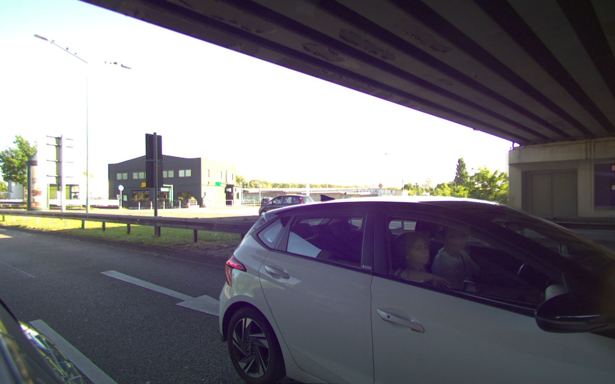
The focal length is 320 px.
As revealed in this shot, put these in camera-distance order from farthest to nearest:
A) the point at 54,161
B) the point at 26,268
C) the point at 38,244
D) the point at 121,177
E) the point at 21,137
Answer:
the point at 121,177 > the point at 21,137 > the point at 54,161 > the point at 38,244 > the point at 26,268

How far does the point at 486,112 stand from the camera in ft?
49.4

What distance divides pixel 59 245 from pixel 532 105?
60.0 feet

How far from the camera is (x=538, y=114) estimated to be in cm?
1439

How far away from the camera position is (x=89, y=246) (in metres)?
10.2

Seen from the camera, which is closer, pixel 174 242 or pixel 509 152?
pixel 174 242

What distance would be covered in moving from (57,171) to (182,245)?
17.8 m

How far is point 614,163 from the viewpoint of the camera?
18.2 m

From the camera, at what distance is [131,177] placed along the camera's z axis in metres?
51.5

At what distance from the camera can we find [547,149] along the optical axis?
20.2 metres

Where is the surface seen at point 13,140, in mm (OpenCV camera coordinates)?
(-38721, -6658, 42834)

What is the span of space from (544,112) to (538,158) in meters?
8.12

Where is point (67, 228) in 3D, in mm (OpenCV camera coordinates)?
(-10370, 1625, 14089)

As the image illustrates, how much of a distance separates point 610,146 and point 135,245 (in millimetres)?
24599

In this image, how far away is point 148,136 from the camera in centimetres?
1102

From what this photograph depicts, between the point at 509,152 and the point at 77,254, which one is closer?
the point at 77,254

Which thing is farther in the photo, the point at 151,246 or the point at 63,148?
the point at 63,148

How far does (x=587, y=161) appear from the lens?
18935mm

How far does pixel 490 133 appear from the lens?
60.2 ft

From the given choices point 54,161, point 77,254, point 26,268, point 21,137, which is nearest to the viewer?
point 26,268

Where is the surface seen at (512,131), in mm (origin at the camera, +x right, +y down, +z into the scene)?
(11825, -3243, 18003)

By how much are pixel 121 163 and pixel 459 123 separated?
52198 millimetres

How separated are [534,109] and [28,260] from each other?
720 inches
